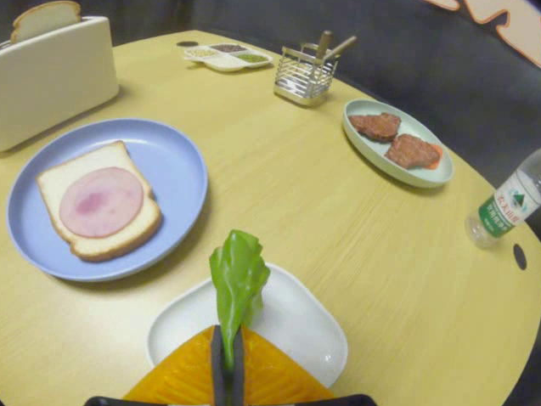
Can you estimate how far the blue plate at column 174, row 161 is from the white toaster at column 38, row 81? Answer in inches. Approximately 8.7 in.
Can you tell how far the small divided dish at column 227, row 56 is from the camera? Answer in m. About 0.502 m from the camera.
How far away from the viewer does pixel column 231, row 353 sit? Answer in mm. The camera is 109 mm from pixel column 231, row 353.
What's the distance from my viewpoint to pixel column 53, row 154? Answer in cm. I'd estimate 23.7 cm.
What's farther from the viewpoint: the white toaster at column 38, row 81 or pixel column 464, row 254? The more distant is pixel column 464, row 254.
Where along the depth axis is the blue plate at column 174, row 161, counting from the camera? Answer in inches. It's about 11.0 in away.
